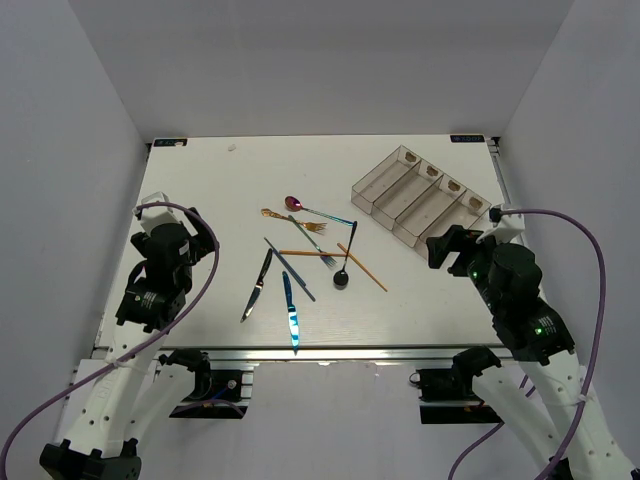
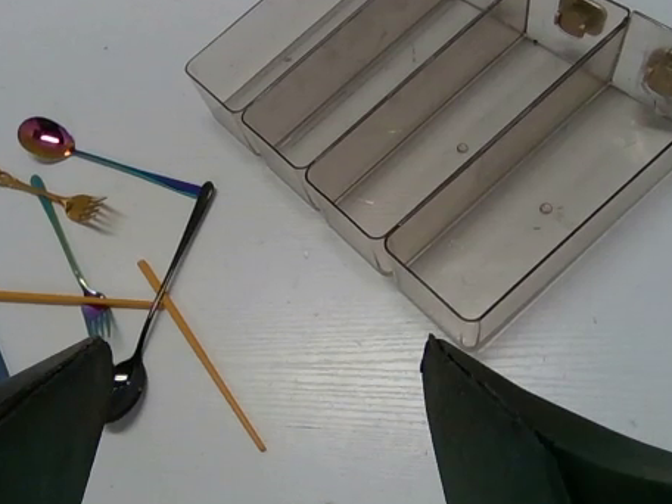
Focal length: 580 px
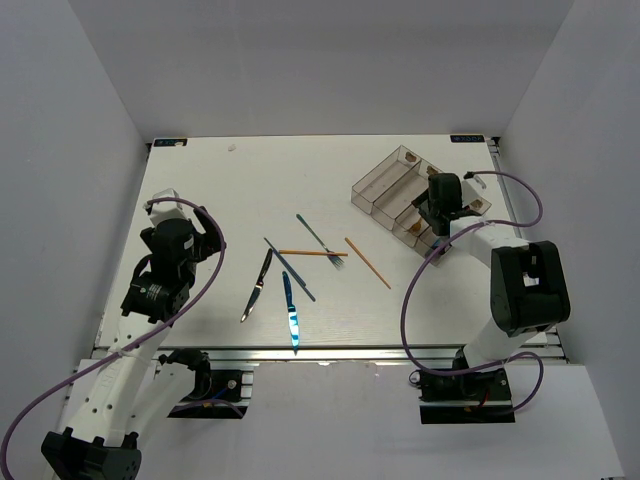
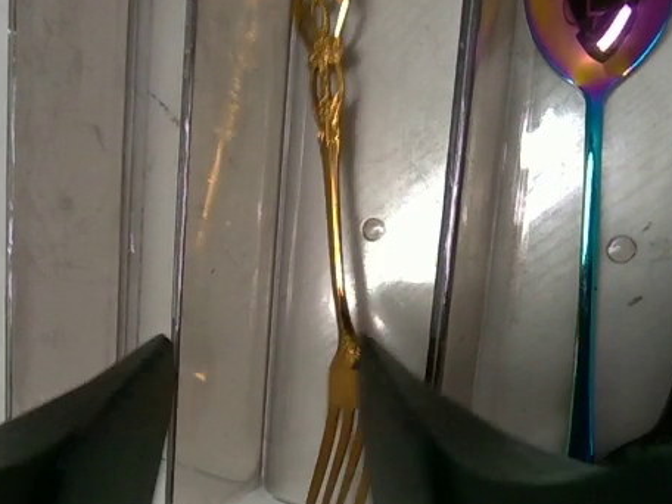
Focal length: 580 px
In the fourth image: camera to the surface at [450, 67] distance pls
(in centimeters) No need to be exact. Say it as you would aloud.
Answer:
twenty centimetres
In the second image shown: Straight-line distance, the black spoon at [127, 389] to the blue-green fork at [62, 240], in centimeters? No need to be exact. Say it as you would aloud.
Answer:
seventeen centimetres
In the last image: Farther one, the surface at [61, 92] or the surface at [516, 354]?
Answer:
the surface at [61, 92]
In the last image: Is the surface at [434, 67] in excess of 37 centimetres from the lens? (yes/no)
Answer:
no
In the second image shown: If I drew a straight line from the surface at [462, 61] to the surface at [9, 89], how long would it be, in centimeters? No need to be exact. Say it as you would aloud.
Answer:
forty-seven centimetres
